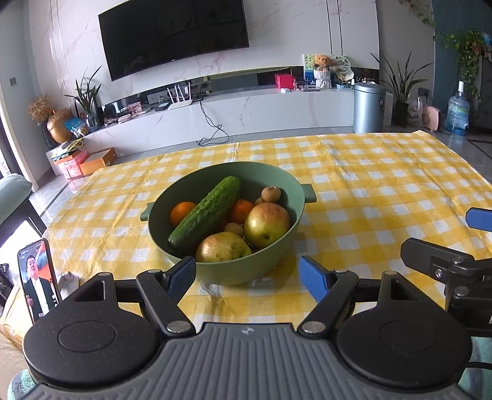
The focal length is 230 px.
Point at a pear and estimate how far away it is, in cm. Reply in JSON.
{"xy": [223, 248], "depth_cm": 24.3}
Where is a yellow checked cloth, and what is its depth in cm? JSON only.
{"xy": [384, 191], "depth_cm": 38.1}
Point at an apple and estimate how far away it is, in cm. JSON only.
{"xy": [267, 225], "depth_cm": 27.6}
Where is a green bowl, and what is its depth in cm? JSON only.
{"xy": [172, 197], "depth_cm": 32.7}
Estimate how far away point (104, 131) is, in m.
1.681
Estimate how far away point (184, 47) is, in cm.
145.3
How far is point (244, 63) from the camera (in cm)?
164.2
